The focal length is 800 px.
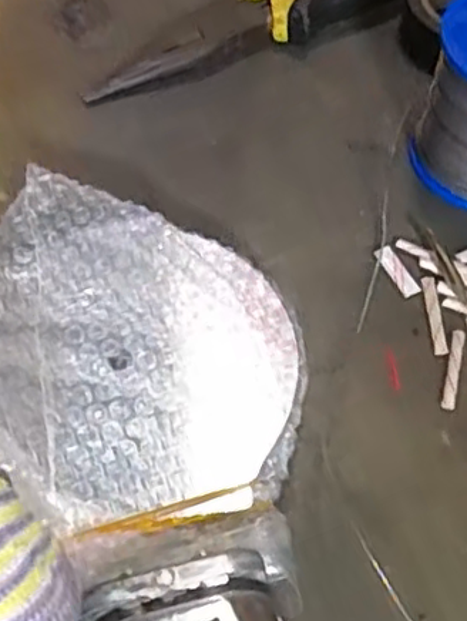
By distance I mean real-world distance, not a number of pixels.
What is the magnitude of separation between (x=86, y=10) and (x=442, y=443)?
10.23 inches

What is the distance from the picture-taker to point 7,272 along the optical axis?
285 millimetres

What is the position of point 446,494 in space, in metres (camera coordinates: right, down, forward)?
(0.073, 0.063, 0.270)

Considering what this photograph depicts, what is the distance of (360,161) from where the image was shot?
1.123 feet

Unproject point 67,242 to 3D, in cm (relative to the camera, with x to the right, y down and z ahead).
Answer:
(-5.9, -2.4, 28.7)

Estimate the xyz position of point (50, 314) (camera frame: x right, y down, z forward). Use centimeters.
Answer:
(-6.2, 0.1, 27.3)

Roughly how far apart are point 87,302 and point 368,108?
6.27 inches

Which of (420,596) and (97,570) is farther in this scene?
(420,596)

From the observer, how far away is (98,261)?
28.5cm

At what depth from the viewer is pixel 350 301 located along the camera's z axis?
31.1cm

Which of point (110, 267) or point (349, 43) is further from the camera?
point (349, 43)

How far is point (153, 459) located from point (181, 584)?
4.6 centimetres

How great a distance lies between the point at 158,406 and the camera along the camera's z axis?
0.823ft

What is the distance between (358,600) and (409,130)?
0.199 meters

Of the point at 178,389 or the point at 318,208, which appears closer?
the point at 178,389

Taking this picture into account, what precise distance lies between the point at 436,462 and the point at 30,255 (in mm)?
161

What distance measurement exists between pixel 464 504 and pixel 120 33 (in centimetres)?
26.4

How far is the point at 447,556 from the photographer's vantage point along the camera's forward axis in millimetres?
258

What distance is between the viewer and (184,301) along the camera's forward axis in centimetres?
27.6

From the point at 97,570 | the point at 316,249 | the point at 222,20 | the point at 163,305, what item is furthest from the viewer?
the point at 222,20

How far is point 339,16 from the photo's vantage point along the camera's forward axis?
15.40 inches

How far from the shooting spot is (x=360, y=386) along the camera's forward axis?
0.952ft

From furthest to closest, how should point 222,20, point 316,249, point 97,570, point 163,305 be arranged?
1. point 222,20
2. point 316,249
3. point 163,305
4. point 97,570
